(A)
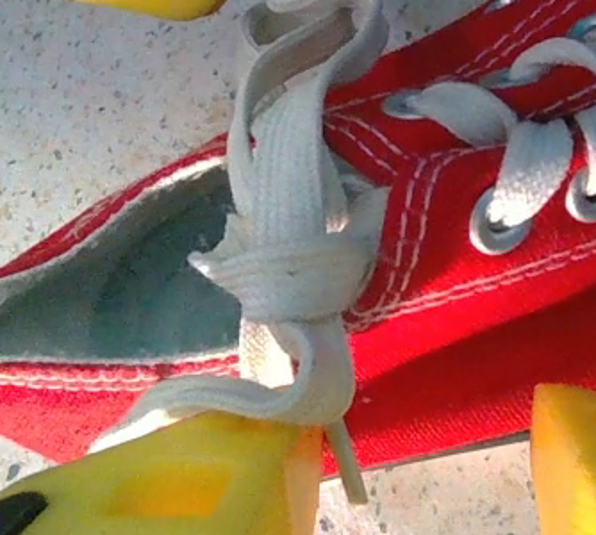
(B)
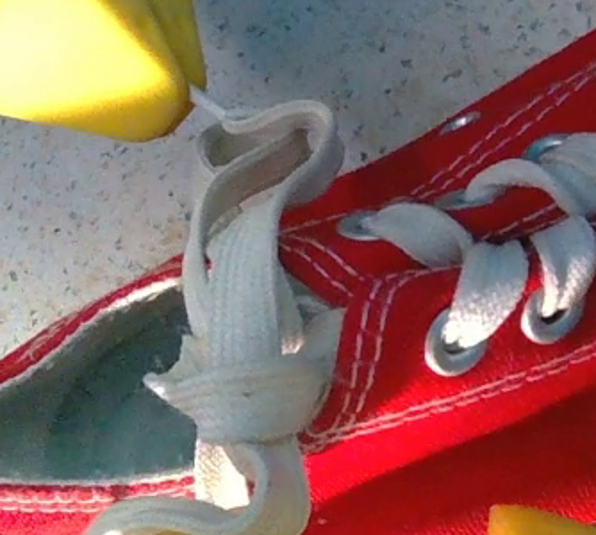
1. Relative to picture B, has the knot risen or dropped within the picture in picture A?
risen
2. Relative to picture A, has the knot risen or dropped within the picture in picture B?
dropped
